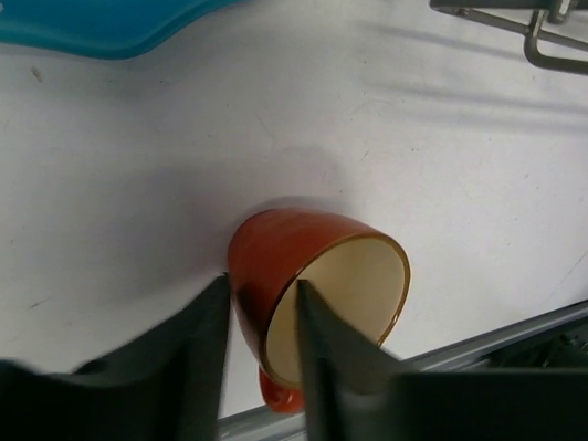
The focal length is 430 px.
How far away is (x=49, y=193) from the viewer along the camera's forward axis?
13.4 centimetres

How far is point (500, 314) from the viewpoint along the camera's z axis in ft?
1.201

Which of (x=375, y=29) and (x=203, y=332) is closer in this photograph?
(x=203, y=332)

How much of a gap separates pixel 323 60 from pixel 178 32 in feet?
0.191

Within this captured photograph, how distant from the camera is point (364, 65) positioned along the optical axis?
18.2 centimetres

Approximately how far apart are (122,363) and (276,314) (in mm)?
65

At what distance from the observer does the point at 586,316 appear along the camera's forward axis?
48.2 centimetres

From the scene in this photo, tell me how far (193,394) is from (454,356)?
0.312m

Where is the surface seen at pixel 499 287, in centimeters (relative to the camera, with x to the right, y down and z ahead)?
(16.1, 5.3, 34.3)

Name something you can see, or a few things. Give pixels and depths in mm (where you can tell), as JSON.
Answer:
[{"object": "teal dotted plate", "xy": [93, 4], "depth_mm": 108}, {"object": "small orange cup", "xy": [319, 270]}]

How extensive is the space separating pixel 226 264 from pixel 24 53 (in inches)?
4.10

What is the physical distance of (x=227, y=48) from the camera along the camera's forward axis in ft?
0.483

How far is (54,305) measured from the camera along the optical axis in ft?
0.492

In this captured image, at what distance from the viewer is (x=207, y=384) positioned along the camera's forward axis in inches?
3.80

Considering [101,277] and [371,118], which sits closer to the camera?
[101,277]

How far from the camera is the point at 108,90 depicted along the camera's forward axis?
132mm

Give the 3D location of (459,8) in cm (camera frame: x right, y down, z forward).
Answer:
(5.1, -6.6, 13.7)
